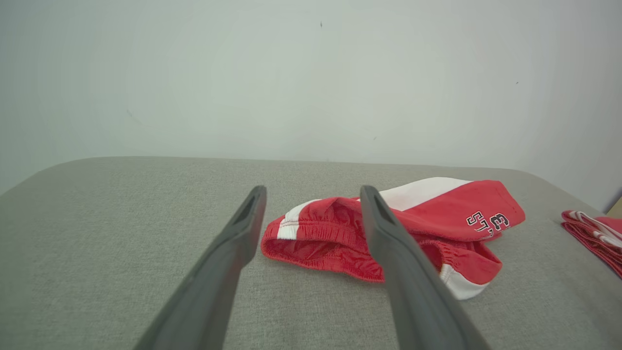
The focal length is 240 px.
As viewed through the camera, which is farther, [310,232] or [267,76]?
[267,76]

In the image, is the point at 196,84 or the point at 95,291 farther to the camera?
the point at 196,84

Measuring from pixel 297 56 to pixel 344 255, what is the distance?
0.427 metres

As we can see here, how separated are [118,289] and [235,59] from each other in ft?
1.437

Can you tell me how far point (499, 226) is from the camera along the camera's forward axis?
25.5 cm

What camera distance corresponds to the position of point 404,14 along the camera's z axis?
498 millimetres

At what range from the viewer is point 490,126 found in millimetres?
665

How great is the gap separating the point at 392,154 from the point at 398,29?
302mm

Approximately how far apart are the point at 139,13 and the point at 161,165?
29.8 cm

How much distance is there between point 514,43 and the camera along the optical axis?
0.569 meters

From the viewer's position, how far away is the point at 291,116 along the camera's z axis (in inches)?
21.90

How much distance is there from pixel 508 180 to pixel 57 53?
93.1 cm

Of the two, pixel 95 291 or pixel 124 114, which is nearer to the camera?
pixel 95 291

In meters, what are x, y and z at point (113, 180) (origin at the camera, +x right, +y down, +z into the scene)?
(-0.264, 0.016, 0.313)

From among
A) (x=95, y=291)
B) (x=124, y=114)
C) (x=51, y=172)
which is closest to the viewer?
(x=95, y=291)

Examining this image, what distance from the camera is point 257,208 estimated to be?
0.093 metres

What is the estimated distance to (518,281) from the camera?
244 millimetres

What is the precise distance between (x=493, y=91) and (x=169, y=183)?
770 mm

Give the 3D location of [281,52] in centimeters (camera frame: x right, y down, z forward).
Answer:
(-5.9, -23.9, 49.2)

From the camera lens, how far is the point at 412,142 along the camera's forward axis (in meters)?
0.646

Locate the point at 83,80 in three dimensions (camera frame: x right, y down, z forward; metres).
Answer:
(-0.450, -0.174, 0.455)

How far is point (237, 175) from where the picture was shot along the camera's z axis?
35.9 centimetres

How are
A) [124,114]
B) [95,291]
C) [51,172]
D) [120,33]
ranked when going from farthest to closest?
1. [124,114]
2. [120,33]
3. [51,172]
4. [95,291]
